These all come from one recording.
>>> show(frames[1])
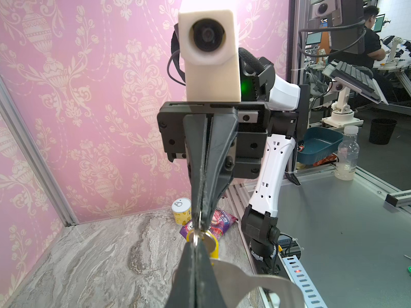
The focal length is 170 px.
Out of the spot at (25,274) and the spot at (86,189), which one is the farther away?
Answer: spot at (86,189)
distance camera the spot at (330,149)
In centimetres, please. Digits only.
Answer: 79.7
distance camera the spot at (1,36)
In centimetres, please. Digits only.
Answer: 49.0
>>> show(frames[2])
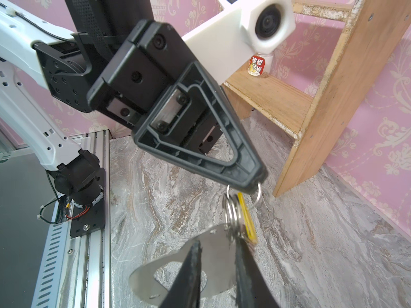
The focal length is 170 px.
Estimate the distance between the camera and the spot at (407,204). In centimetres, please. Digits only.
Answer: 43.8
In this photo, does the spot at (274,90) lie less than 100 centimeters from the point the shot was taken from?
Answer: Yep.
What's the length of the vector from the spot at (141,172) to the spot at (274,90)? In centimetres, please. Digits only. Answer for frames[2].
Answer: 50.1
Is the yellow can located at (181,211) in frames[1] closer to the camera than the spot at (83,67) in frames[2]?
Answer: Nope.
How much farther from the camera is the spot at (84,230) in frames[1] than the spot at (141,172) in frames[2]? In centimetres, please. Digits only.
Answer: 10.6
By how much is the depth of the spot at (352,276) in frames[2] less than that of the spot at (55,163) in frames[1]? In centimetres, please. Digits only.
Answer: 29.5
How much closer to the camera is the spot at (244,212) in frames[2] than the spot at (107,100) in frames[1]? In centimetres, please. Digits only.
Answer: 51.7
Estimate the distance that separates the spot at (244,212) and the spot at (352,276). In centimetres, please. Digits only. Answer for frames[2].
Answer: 48.4
